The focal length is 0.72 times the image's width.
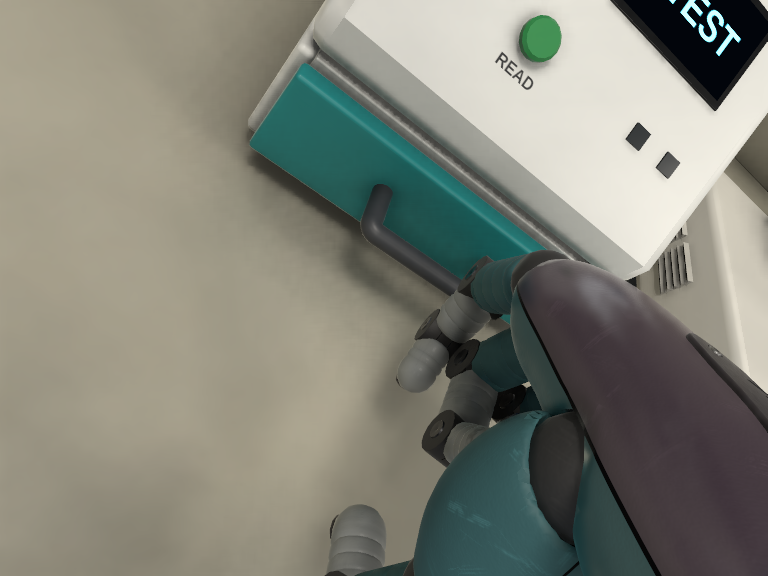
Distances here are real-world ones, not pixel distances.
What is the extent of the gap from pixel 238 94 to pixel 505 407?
0.602 feet

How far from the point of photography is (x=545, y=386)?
10.6 centimetres

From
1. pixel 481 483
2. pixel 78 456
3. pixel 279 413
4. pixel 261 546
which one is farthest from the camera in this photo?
pixel 279 413

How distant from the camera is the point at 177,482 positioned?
0.585ft

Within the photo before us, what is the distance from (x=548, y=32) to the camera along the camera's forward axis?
203mm

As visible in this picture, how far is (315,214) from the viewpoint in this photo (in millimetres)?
256

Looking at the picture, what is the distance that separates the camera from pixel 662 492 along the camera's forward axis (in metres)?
0.074

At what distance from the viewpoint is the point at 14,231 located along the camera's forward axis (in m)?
0.179

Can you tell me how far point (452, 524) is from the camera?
10.1 centimetres

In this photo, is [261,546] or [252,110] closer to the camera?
[261,546]

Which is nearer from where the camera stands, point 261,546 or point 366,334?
point 261,546

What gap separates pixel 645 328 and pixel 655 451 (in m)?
0.029

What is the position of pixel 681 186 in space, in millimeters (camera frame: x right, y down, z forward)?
(129, -44, 241)

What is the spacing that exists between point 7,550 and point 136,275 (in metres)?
0.090

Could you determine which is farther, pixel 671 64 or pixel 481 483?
pixel 671 64

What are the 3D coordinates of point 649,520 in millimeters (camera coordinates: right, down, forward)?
(35, 31, 73)

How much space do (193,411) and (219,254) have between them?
0.063 m

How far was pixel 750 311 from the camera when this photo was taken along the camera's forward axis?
327mm

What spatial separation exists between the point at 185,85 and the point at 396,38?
0.331 feet

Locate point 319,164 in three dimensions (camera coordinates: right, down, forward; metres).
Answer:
(-0.027, -0.051, 0.230)

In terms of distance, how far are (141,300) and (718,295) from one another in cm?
31.1

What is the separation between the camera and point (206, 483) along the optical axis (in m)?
0.183

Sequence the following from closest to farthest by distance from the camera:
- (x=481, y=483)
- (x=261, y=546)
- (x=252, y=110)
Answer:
(x=481, y=483), (x=261, y=546), (x=252, y=110)
